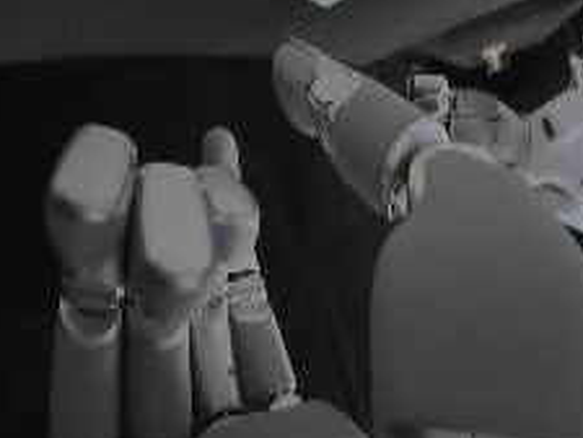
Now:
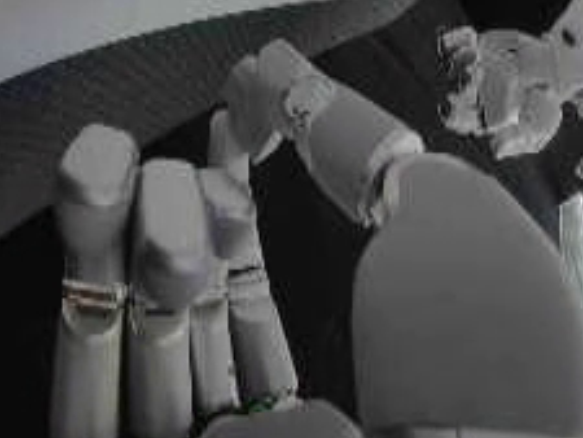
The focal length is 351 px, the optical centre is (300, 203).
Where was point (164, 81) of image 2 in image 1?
out of view
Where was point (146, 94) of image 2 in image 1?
out of view
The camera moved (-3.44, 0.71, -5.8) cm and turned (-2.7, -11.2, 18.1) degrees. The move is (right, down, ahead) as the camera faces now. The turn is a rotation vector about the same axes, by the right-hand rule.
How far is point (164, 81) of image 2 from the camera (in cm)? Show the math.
In image 1: out of view, so can't triangulate
Depth ~ 23.8 cm
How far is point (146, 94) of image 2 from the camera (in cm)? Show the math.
In image 1: out of view, so can't triangulate
Depth ~ 23.0 cm
